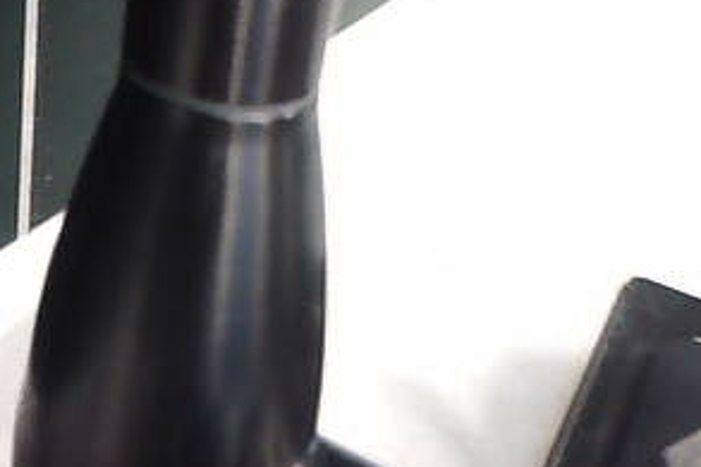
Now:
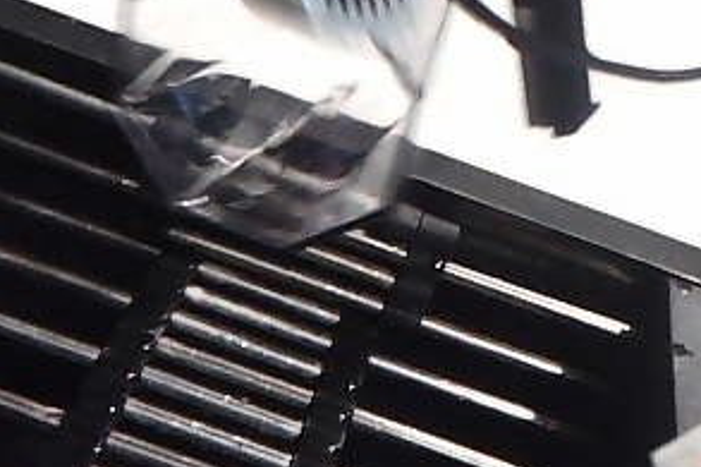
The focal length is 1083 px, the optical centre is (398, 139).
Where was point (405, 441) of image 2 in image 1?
out of view
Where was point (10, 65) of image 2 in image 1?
out of view
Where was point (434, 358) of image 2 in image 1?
out of view
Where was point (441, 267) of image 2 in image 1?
out of view
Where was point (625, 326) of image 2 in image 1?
out of view
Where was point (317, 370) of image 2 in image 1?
out of view
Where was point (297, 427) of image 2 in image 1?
out of view
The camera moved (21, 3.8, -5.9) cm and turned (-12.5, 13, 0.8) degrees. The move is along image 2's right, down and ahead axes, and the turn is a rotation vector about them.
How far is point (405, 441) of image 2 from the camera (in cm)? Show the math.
In image 1: out of view, so can't triangulate
Estimated depth ≈ 41.9 cm
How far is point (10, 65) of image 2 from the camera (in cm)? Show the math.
In image 1: out of view, so can't triangulate
Estimated depth ≈ 43.5 cm
